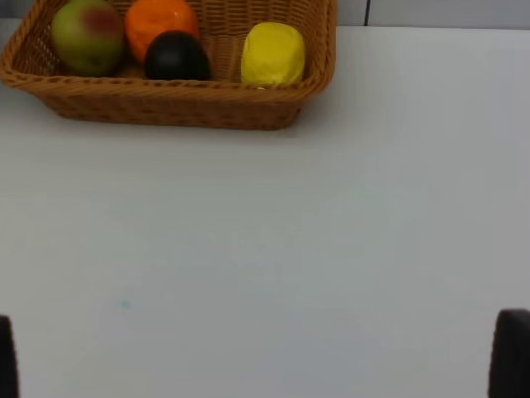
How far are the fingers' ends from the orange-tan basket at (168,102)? Distance is 41.3cm.
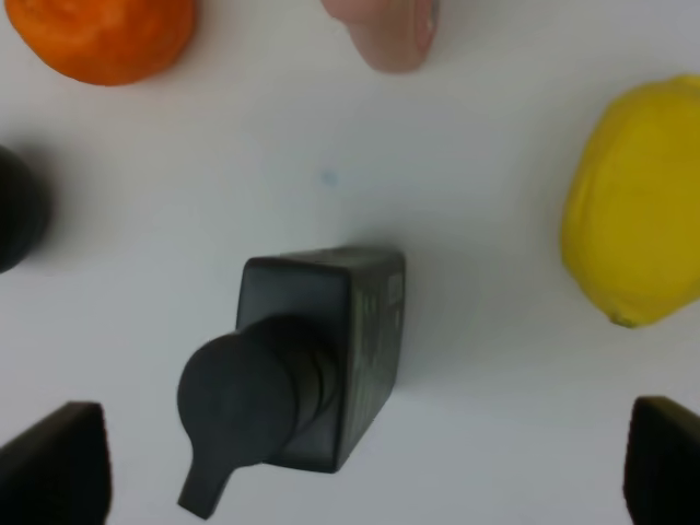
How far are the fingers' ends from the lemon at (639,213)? Distance is 14.6cm.
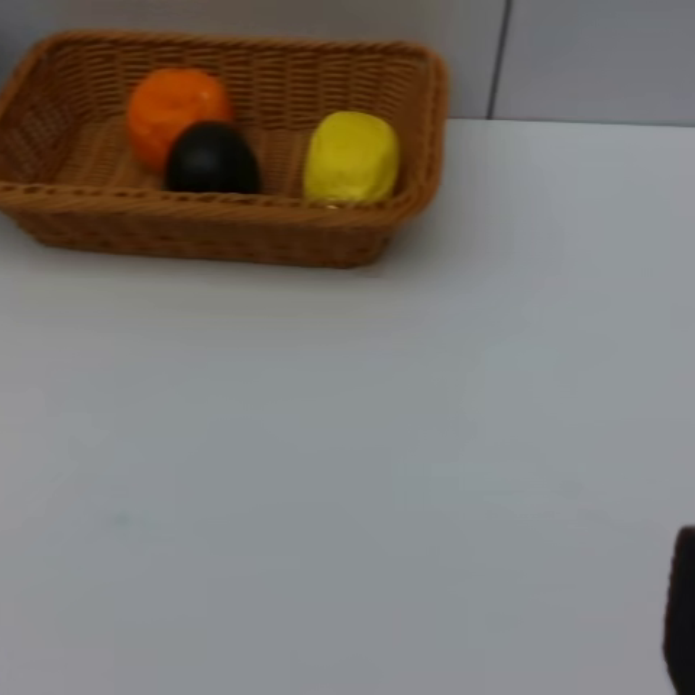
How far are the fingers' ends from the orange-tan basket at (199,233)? Distance is 42.2cm.
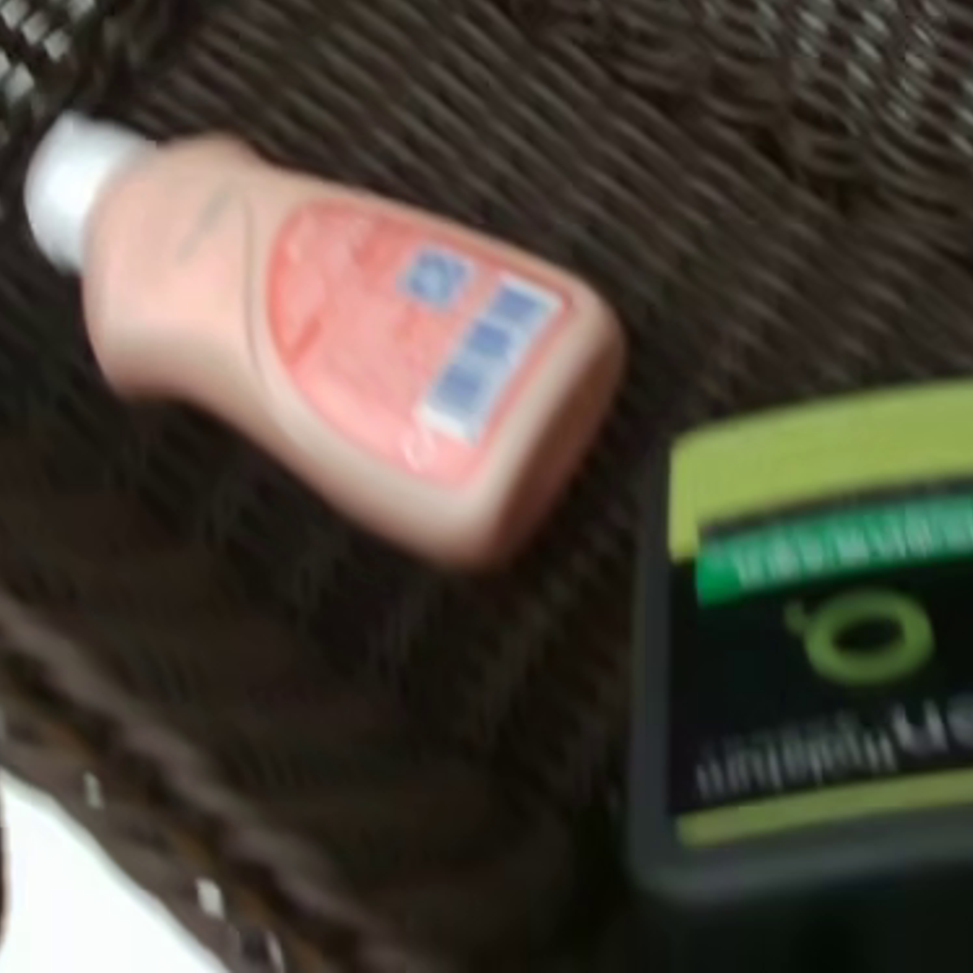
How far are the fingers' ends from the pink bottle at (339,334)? Distance is 14.3cm.
